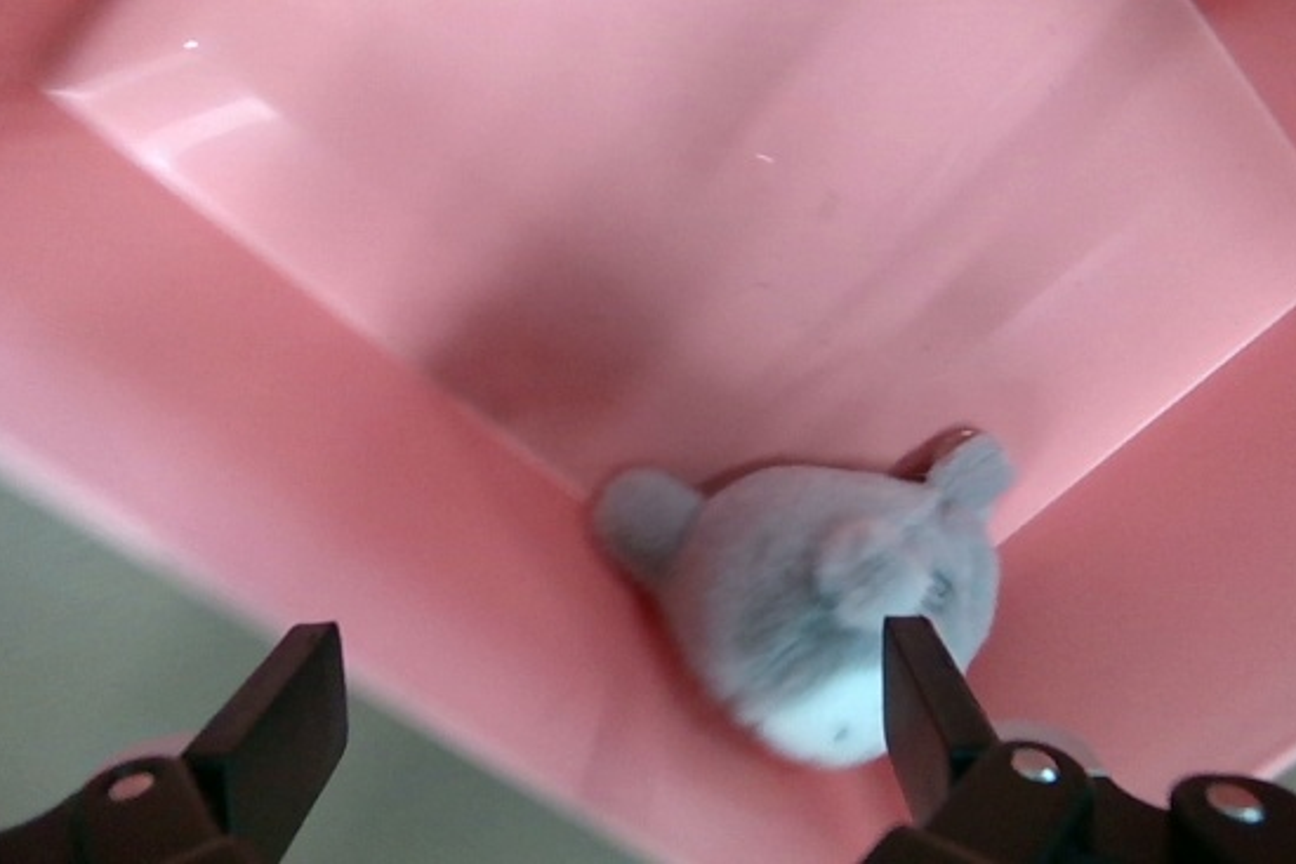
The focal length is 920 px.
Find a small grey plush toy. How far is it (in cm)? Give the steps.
Location: (776, 575)
Edge pixels: (799, 466), (836, 765)
Size in pixels = √((836 − 799)² + (765 − 466)²) = 301 px
Physical size ≈ 7.7 cm
Distance = focal length × physical size / size in pixels = 920 × 7.7 / 301 = 23.5 cm
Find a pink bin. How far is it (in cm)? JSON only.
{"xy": [441, 133], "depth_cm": 23.4}
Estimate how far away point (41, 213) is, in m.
0.197
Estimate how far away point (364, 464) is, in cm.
22.2
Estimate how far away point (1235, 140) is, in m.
0.253
